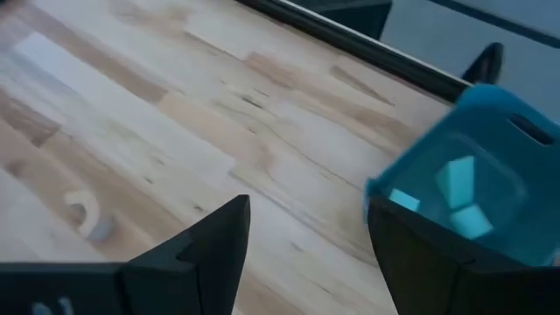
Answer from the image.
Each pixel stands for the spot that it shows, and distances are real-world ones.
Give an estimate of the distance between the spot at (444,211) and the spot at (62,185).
46.0 centimeters.
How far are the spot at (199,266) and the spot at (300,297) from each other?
26.6 centimeters.
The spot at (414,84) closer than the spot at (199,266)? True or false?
False.
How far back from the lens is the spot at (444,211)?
32.1 centimeters.
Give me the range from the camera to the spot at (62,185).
35.4 centimeters.
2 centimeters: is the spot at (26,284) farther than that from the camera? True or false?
True.
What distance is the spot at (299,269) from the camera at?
30.6 centimeters.
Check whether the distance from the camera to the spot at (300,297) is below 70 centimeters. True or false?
True.
